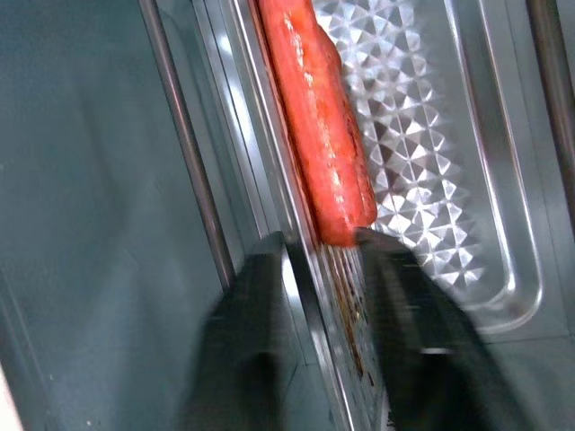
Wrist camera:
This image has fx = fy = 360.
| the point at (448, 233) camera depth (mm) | 210 |
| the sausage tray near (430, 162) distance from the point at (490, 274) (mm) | 75 |
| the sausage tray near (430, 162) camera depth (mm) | 205 |
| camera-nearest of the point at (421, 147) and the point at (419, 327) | point at (419, 327) |
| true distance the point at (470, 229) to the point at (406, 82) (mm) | 93 |
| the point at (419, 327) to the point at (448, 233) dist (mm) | 164 |
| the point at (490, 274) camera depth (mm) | 208 |
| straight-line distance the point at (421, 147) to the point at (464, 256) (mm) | 70 |
